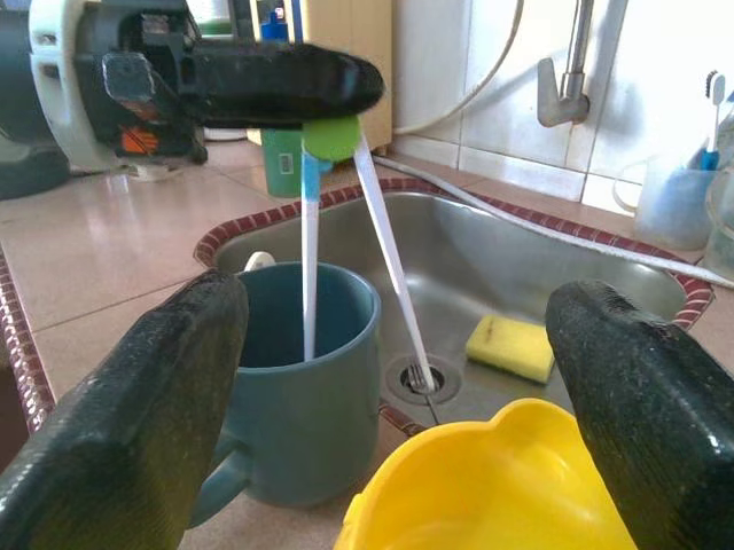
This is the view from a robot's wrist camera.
Determine the distance from point (505, 105) to point (232, 225). Give it in millimetres. Just the number.
380
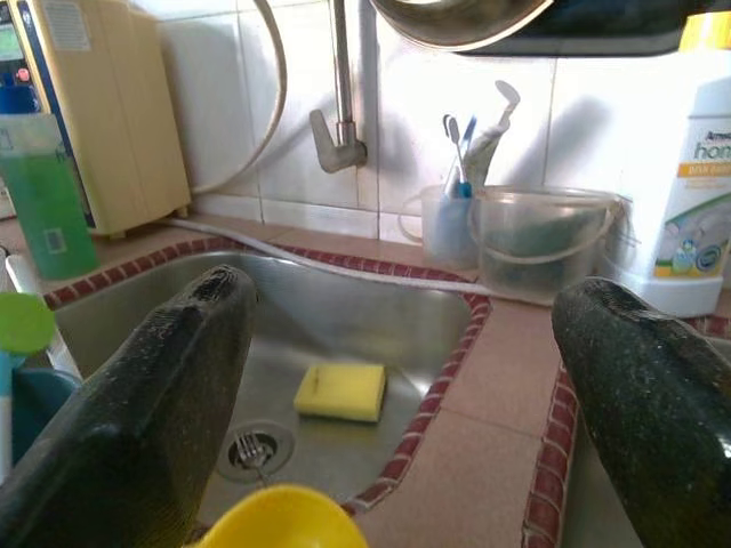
Determine the distance from point (467, 371) to point (10, 106). Give it in millimetres. Just the number.
502
